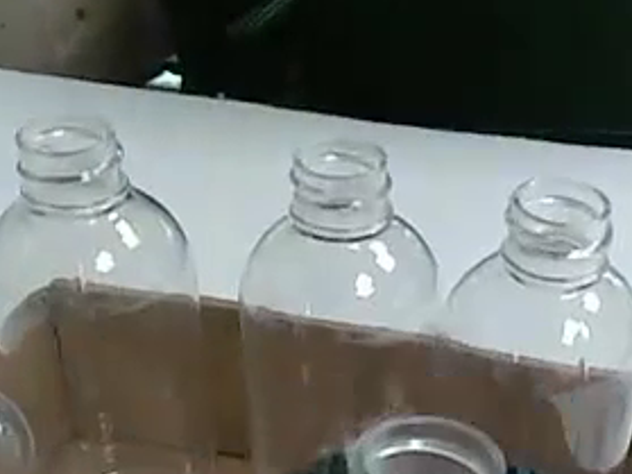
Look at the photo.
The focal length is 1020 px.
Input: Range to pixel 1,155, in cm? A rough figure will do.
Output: It's about 48 centimeters away.
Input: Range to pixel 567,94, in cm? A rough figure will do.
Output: It's about 67 centimeters away.
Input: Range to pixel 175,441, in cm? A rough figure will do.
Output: It's about 26 centimeters away.
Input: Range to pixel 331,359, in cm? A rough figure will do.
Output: It's about 22 centimeters away.
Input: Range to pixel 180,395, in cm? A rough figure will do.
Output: It's about 25 centimeters away.
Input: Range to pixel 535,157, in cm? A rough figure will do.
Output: It's about 45 centimeters away.
